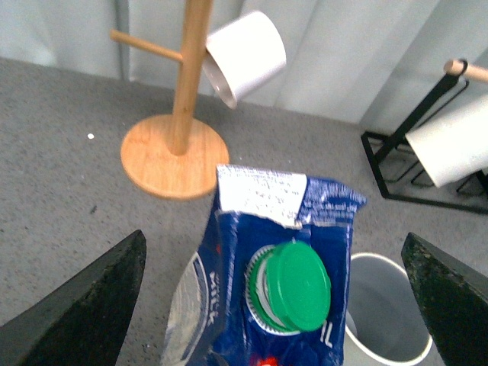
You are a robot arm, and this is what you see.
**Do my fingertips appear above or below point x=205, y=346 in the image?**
above

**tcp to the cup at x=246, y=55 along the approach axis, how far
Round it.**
22 centimeters

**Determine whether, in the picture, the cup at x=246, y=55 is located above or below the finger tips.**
above

